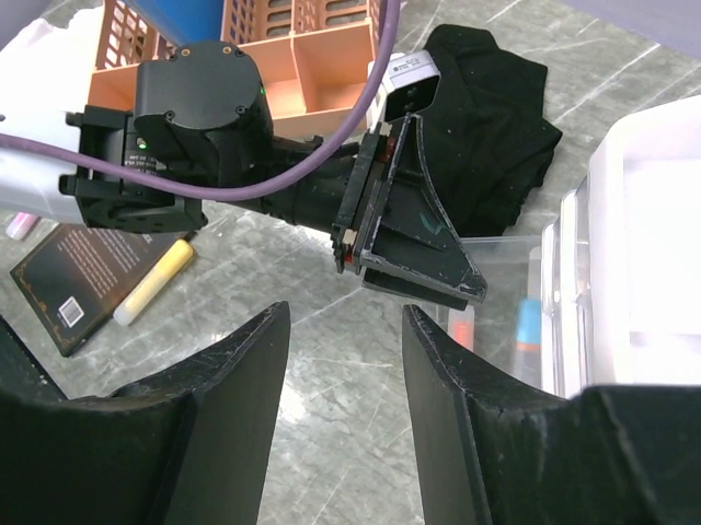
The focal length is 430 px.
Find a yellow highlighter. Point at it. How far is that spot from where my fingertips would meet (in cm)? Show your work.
Where the fingertips would meet: pixel (343, 313), depth ≈ 14.9 cm
Yellow highlighter: pixel (181, 252), depth ≈ 48.5 cm
Forward = object depth - fingertip depth = 48.5 - 14.9 = 33.6 cm
Right of the fingertips ≈ -19.5 cm
Down from the fingertips ≈ -2.8 cm
Straight-line distance = √(forward² + right² + down²) = √(33.6² + (-19.5)² + (-2.8)²) = 38.9 cm
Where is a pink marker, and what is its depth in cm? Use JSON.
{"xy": [23, 223], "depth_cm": 55.5}
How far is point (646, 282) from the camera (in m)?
0.207
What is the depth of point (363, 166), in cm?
27.0
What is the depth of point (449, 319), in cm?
41.9
